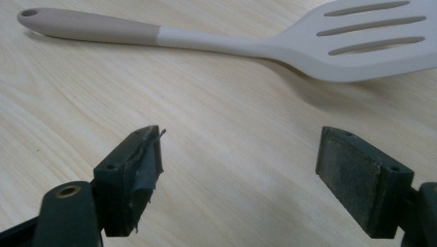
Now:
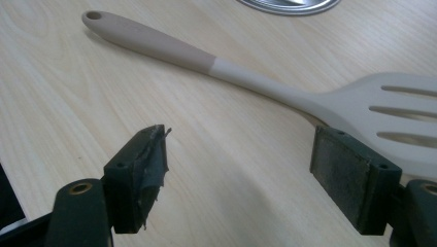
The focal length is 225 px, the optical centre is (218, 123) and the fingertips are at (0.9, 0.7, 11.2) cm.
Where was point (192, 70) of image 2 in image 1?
[140, 45]
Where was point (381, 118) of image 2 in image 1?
[331, 41]
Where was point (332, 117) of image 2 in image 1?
[286, 54]
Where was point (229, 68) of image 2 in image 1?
[175, 34]
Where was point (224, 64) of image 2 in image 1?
[169, 31]
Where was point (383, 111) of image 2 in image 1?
[332, 33]
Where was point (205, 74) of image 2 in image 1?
[155, 46]
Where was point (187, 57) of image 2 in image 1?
[131, 32]
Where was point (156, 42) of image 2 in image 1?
[97, 25]
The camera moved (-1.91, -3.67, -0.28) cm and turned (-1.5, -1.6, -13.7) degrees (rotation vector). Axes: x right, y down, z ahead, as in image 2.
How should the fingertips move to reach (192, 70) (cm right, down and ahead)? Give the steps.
Same point in image 1: (140, 45)
Lens distortion: small
Corrected for the turn = (140, 45) rotated by (1.5, 1.6, 13.7) degrees = (167, 23)
Disparity in y = 23 − 70 = -47 px
Pixels from centre = 23 − 123 = -100 px
Depth = (focal length × move down − pixels from centre × move ahead) / disparity = (225 × (-3.67) − (-100) × (-0.28)) / (-47) = (-825.75 − 28) / (-47) = -853.75 / (-47) = 18.2 cm
Right of the camera = (x − centre x) × depth / focal length = (192 − 218) × 18.2 / 225 = -2.1 cm
Down from the camera = (y − centre y) × depth / focal length = (70 − 123) × 18.2 / 225 = -4.3 cm
From the fingertips = (right, down, depth) − fingertips = (-2.1, -4.3, 18.2) − (0.9, 0.7, 11.2) = (-3.0, -5.0, 7.0) cm
Between the fingers? no
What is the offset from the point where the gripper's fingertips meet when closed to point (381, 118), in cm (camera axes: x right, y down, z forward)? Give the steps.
Same point in image 1: (331, 41)
Lens distortion: small
Corrected for the turn = (331, 41) rotated by (1.5, 1.6, 13.7) degrees = (357, 64)
Disparity in y = 64 − 118 = -54 px
Pixels from centre = 64 − 123 = -59 px
Depth = (focal length × move down − pixels from centre × move ahead) / disparity = (225 × (-3.67) − (-59) × (-0.28)) / (-54) = (-825.75 − 16.52) / (-54) = -842.27 / (-54) = 15.6 cm
Right of the camera ≈ 11.5 cm
Down from the camera ≈ -0.3 cm
From the fingertips = (right, down, depth) − fingertips = (11.5, -0.3, 15.6) − (0.9, 0.7, 11.2) = (10.6, -1.0, 4.4) cm
Between the fingers? no
